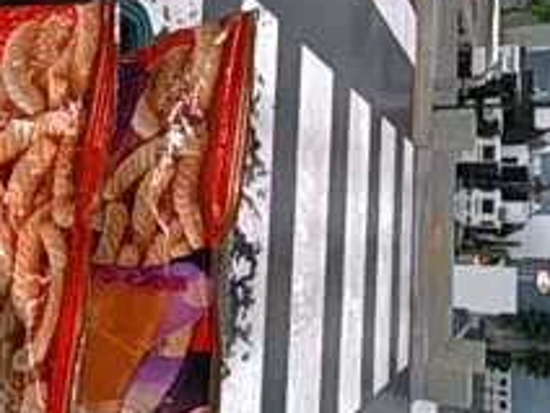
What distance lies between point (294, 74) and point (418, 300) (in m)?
3.99

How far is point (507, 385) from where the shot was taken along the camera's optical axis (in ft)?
43.65

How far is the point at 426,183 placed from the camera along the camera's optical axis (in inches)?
256.03

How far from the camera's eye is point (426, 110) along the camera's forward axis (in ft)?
20.06

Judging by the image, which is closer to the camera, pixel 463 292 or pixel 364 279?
pixel 364 279

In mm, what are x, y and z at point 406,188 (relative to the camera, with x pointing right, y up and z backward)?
(1225, 181, -5754)

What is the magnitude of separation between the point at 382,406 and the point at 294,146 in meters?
2.90

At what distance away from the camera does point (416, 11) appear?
6.09 metres

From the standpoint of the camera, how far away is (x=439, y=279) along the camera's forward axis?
702.5 centimetres

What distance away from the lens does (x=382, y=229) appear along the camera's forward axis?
4860 mm

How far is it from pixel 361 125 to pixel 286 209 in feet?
5.00

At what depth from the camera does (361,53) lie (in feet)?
13.64

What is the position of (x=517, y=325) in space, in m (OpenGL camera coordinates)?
(5.112, -2.565, -13.351)

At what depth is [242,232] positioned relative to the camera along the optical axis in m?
2.44

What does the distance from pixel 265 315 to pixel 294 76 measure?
122.1 centimetres

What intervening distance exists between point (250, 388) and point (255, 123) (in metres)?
1.18

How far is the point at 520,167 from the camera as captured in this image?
29.887 ft

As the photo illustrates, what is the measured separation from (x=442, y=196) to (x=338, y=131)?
3822 millimetres

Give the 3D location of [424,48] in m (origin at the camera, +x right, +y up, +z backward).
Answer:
(1.513, 1.657, -6.184)
